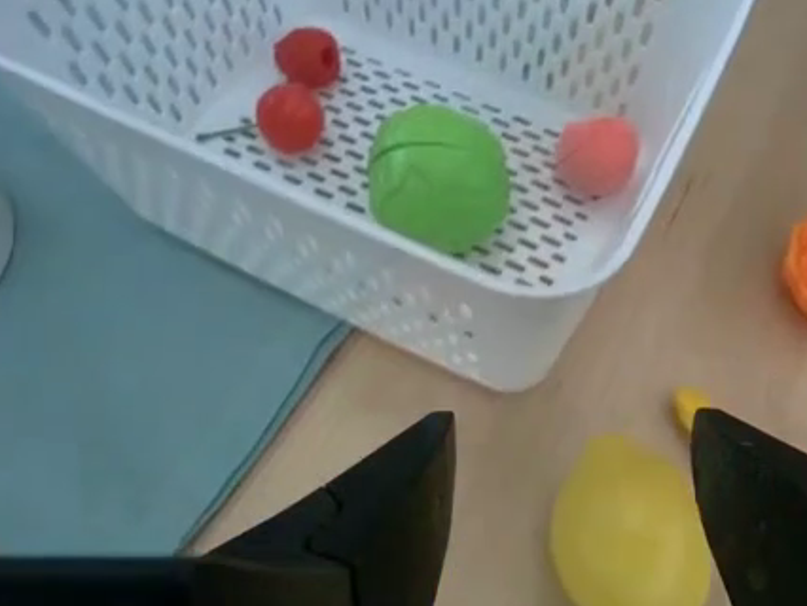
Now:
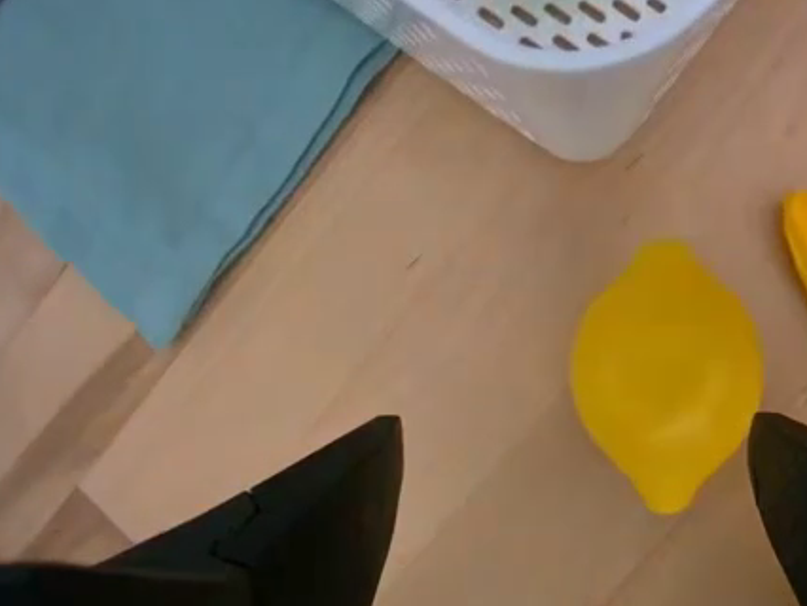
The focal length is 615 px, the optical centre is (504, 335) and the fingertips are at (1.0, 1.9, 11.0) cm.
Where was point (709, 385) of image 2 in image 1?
[670, 547]
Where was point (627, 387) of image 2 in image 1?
[611, 552]
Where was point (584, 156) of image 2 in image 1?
[520, 384]
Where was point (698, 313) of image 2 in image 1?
[648, 477]
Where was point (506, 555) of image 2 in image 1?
out of view
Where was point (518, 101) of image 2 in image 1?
[489, 335]
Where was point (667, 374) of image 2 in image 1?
[640, 532]
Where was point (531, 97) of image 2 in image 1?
[501, 330]
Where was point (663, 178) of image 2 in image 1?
[580, 395]
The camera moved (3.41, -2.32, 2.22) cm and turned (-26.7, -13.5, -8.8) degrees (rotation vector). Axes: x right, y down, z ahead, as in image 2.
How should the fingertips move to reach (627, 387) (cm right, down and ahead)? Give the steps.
In image 1: (611, 552)
Lens distortion: small
With the camera's turn undone = (611, 552) rotated by (26.7, 13.5, 8.8) degrees = (747, 286)
Shift in x = 747 - 627 = 120 px
Pixels from centre = 747 - 504 = 243 px
Depth = (focal length · move right - pixels from centre · move ahead) / shift = (615 · 3.41 - 243 · 2.22) / 120 = (2097.15 - 539.46) / 120 = 1557.69 / 120 = 13.0 cm
Right of the camera = (x - centre x) · depth / focal length = (627 - 504) · 13.0 / 615 = 2.6 cm
Down from the camera = (y - centre y) · depth / focal length = (387 - 335) · 13.0 / 615 = 1.1 cm
From the fingertips = (right, down, depth) - fingertips = (2.6, 1.1, 13.0) - (1.0, 1.9, 11.0) = (1.6, -0.8, 2.0) cm
Would the fingertips close on that exact spot? no
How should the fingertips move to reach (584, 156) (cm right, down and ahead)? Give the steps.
In image 1: (520, 384)
Lens distortion: small
With the camera's turn undone = (520, 384) rotated by (26.7, 13.5, 8.8) degrees = (693, 95)
Shift in x = 693 - 584 = 109 px
Pixels from centre = 693 - 504 = 189 px
Depth = (focal length · move right - pixels from centre · move ahead) / shift = (615 · 3.41 - 189 · 2.22) / 109 = (2097.15 - 419.58) / 109 = 1677.57 / 109 = 15.4 cm
Right of the camera = (x - centre x) · depth / focal length = (584 - 504) · 15.4 / 615 = 2.0 cm
Down from the camera = (y - centre y) · depth / focal length = (156 - 335) · 15.4 / 615 = -4.5 cm
From the fingertips = (right, down, depth) - fingertips = (2.0, -4.5, 15.4) - (1.0, 1.9, 11.0) = (1.0, -6.4, 4.4) cm
Would the fingertips close on that exact spot? no
